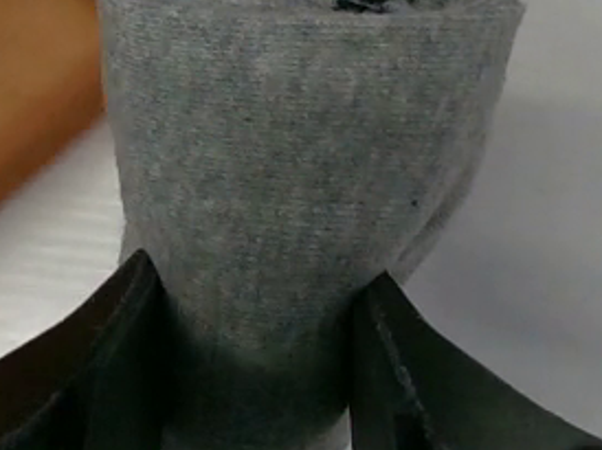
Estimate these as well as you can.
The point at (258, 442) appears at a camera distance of 13 cm.
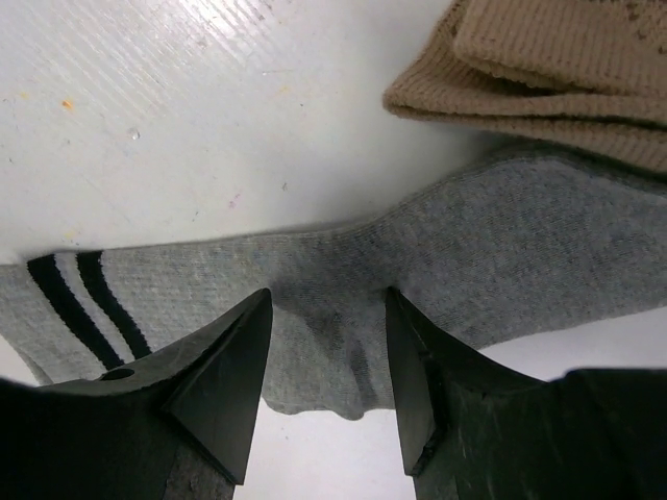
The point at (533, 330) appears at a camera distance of 15 cm.
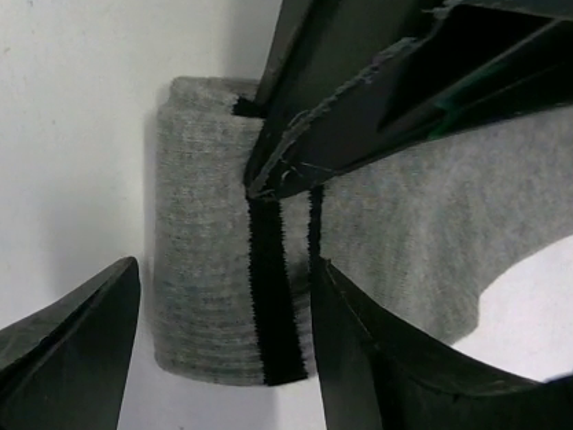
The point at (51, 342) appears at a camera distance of 9 cm.
